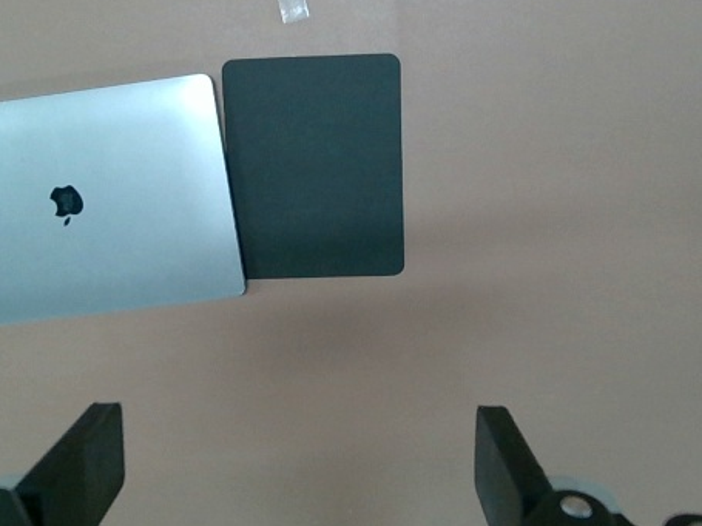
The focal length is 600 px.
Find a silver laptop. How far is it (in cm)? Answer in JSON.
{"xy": [77, 202], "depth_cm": 55.6}
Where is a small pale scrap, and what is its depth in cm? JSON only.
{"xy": [293, 8], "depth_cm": 53.5}
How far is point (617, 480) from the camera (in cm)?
60.0
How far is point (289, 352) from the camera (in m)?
0.587
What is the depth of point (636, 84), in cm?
53.8
